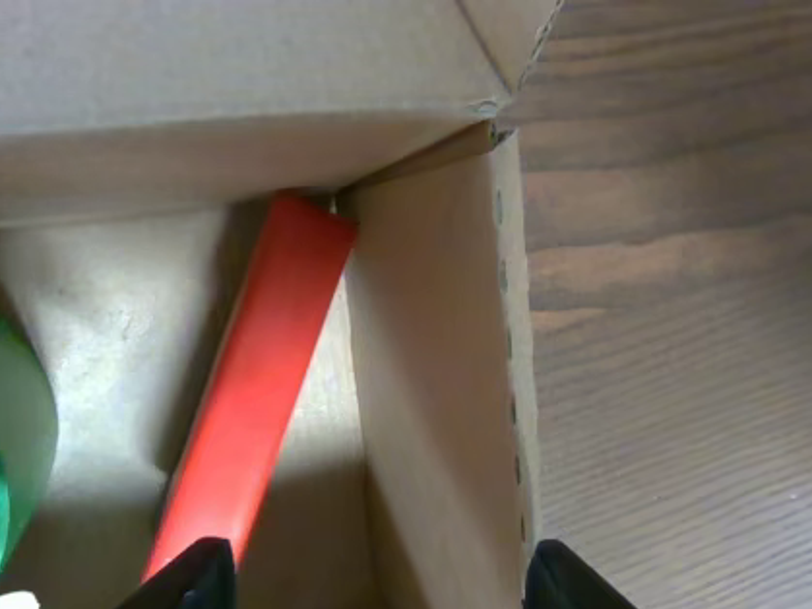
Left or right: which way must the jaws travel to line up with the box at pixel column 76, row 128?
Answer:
Left.
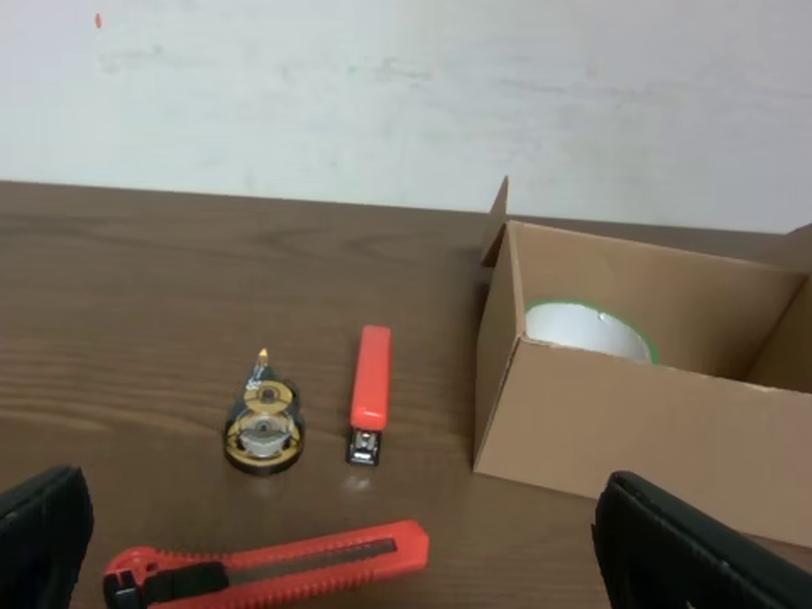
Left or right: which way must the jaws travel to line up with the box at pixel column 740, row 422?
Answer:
Right.
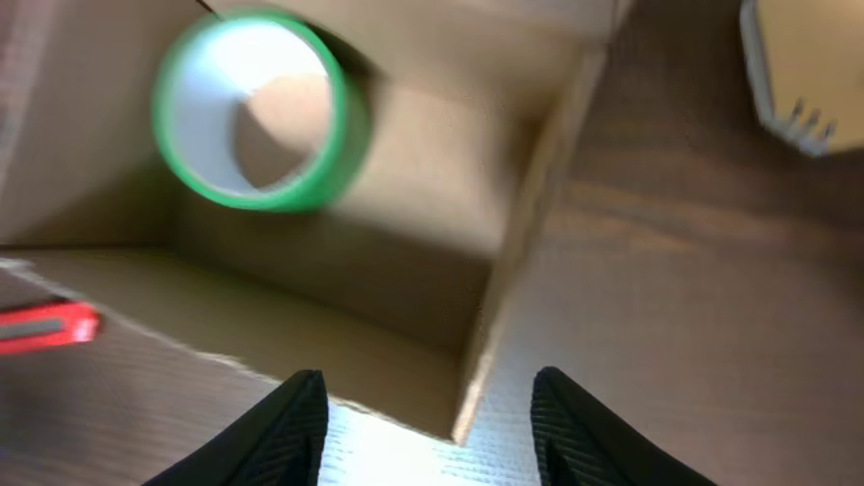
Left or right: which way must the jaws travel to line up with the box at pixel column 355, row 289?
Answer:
Left.
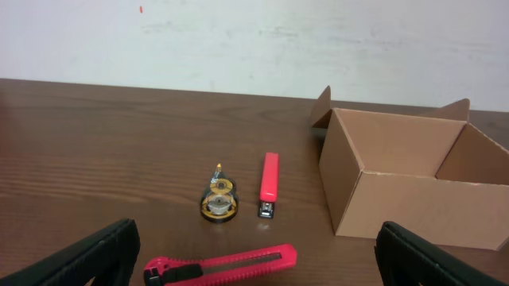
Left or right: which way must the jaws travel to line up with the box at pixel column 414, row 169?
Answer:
Right.
